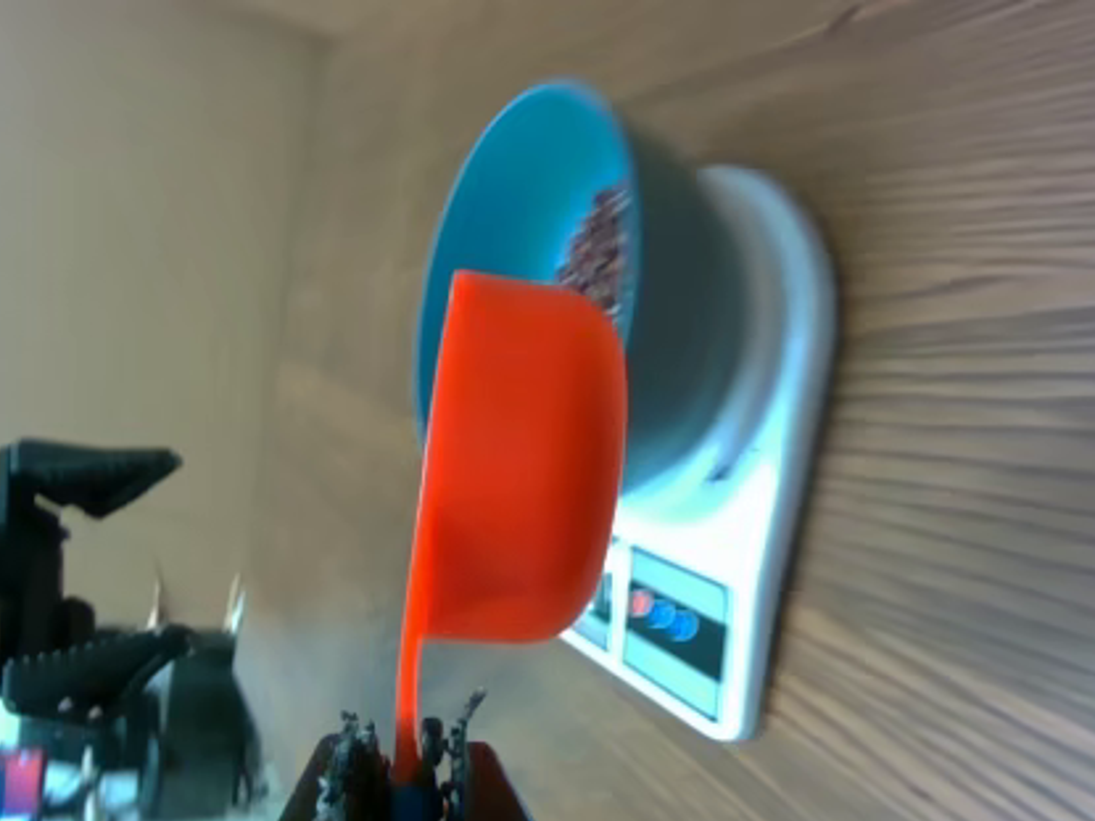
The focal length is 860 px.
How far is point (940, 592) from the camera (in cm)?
26.7
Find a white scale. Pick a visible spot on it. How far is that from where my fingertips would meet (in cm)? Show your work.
Where the fingertips would meet: pixel (434, 785), depth ~ 9.5 cm
White scale: pixel (674, 629), depth ~ 35.0 cm
Ahead = object depth - fingertip depth = 35.0 - 9.5 = 25.5 cm
Right of the fingertips ~ 9.8 cm
Down from the fingertips ~ 3.0 cm
Total distance = sqrt(ahead**2 + right**2 + down**2) = sqrt(25.5**2 + 9.8**2 + 3.0**2) = 27.5 cm
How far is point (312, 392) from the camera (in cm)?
95.3
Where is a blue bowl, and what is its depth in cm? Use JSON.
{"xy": [558, 149], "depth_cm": 35.7}
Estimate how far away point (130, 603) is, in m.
1.131
